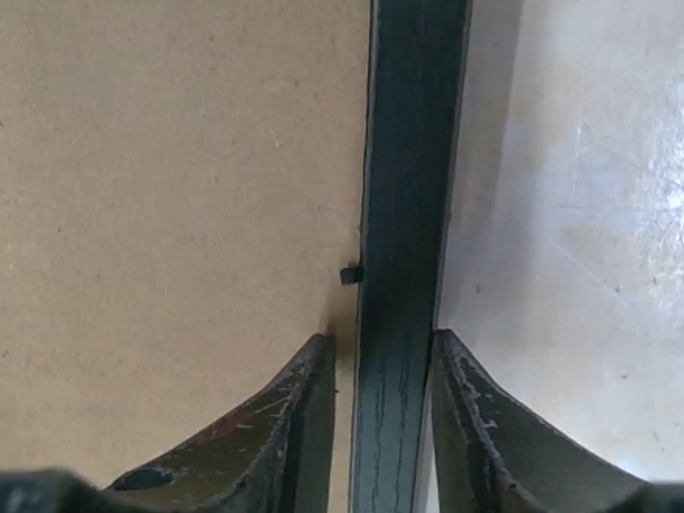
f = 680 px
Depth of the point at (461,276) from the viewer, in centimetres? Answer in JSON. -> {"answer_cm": 14.6}
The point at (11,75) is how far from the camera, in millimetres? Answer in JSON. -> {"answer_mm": 144}
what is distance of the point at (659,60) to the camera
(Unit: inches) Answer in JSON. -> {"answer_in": 4.6}
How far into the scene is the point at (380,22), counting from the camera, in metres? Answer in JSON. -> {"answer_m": 0.117}
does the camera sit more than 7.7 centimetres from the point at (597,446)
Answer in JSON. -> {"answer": true}
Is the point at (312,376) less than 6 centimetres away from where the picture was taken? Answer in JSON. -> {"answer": false}
